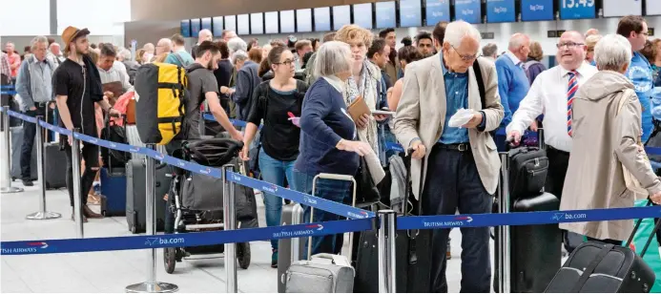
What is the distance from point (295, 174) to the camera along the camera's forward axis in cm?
599

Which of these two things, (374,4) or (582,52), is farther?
(374,4)

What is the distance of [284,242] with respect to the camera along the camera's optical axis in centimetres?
575

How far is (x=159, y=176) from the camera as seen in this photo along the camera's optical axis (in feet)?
25.8

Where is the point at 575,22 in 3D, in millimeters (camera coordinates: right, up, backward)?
(3141, 1595, -13164)

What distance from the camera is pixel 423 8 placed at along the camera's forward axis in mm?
16797

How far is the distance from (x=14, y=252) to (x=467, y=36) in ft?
7.89

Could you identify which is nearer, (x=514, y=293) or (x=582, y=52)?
(x=514, y=293)

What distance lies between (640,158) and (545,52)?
28.4 ft

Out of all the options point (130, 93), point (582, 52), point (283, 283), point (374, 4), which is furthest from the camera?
point (374, 4)

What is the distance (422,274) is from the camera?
16.9 feet

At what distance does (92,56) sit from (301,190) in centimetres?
658

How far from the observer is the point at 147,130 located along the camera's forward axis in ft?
25.8

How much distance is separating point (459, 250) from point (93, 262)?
2.64m

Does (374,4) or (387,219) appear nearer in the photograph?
(387,219)

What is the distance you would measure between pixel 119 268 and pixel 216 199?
38.1 inches

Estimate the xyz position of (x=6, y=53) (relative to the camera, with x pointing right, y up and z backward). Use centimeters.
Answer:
(-660, 189, -2091)

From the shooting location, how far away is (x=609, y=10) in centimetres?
1238

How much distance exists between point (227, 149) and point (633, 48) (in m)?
3.00

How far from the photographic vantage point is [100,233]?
28.3 feet

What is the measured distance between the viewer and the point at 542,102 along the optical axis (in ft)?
21.3

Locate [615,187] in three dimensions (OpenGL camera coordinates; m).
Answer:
(1.47, -0.21, -5.31)

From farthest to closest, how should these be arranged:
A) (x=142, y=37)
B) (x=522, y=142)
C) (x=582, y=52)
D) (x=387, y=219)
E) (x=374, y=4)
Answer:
(x=142, y=37) → (x=374, y=4) → (x=522, y=142) → (x=582, y=52) → (x=387, y=219)
